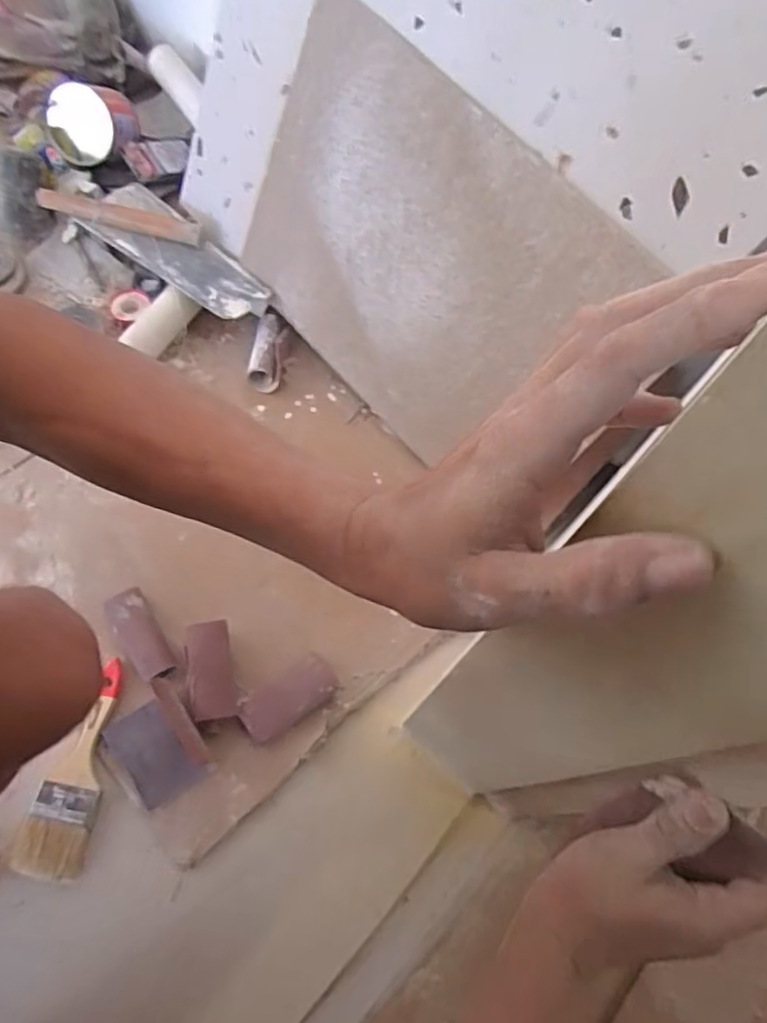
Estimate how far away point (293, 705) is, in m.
0.690
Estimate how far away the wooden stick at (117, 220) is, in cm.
90.0
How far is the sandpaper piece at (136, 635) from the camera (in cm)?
71.4
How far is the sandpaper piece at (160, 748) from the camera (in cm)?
66.6
